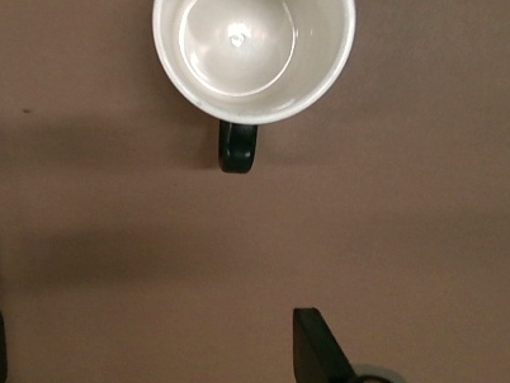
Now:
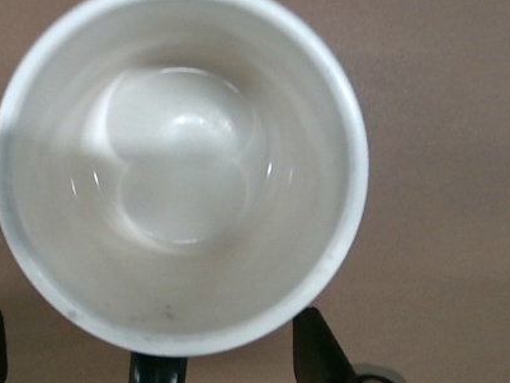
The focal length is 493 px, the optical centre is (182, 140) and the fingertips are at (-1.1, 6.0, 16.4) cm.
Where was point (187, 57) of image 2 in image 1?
out of view
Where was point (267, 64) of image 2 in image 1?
out of view
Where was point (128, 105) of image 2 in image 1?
[202, 6]
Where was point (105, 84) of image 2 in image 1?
out of view
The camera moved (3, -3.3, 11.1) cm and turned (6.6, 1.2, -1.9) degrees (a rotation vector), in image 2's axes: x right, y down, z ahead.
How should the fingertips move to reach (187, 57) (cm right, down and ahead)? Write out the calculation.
In image 1: out of view, so can't triangulate
Estimated depth ≈ 18.5 cm
Right of the camera = (x - centre x) × depth / focal length = (187 - 182) × 18.5 / 493 = 0.2 cm
Down from the camera = (y - centre y) × depth / focal length = (57 - 140) × 18.5 / 493 = -3.1 cm
Offset = (right, down, depth) - fingertips = (0.2, -3.1, 18.5) - (-1.1, 6.0, 16.4) = (1.3, -9.1, 2.1) cm
Would the fingertips close on that exact spot? no
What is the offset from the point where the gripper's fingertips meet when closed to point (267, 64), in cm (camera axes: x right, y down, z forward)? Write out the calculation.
In image 1: out of view, so can't triangulate
Estimated depth ≈ 15.5 cm
Right of the camera = (x - centre x) × depth / focal length = (267 - 182) × 15.5 / 493 = 2.7 cm
Down from the camera = (y - centre y) × depth / focal length = (64 - 140) × 15.5 / 493 = -2.4 cm
Offset = (right, down, depth) - fingertips = (2.7, -2.4, 15.5) - (-1.1, 6.0, 16.4) = (3.8, -8.4, -0.9) cm
Would the fingertips close on that exact spot? no
